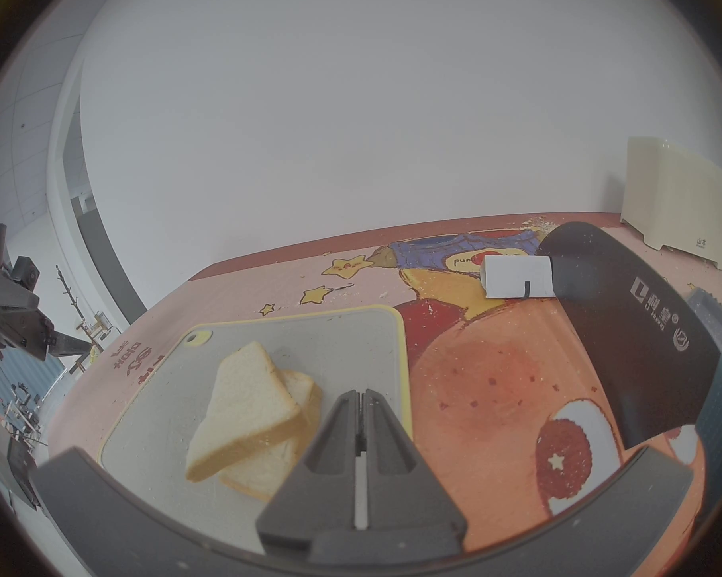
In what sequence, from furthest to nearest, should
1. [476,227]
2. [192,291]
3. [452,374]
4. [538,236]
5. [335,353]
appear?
[192,291], [476,227], [538,236], [335,353], [452,374]

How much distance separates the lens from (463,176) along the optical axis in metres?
0.302

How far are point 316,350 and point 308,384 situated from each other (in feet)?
0.156

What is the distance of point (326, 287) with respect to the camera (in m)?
0.228

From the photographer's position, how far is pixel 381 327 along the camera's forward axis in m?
0.147

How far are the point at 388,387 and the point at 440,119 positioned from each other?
1.255 ft

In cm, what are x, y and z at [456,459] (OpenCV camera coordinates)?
(4.1, 7.4, 6.7)

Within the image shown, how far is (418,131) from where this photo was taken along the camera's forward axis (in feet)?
0.921

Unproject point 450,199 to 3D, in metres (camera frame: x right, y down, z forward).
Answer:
(0.158, -0.159, 0.328)

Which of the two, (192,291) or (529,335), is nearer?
(529,335)

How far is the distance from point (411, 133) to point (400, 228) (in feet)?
0.543

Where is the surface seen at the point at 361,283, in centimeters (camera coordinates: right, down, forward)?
(0.0, -0.6, 21.8)

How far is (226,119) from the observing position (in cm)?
31.4

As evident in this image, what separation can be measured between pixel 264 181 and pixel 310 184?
4.23 inches

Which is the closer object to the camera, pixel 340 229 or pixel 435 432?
pixel 435 432

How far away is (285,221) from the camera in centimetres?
41.8

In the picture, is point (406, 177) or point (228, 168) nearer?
point (406, 177)

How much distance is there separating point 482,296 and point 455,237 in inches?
5.66

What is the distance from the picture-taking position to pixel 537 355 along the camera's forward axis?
0.307 feet

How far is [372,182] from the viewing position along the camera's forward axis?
13.50 inches

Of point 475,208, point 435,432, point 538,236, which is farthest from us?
point 475,208

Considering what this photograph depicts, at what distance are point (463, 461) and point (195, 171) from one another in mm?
678

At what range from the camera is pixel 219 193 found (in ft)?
1.348
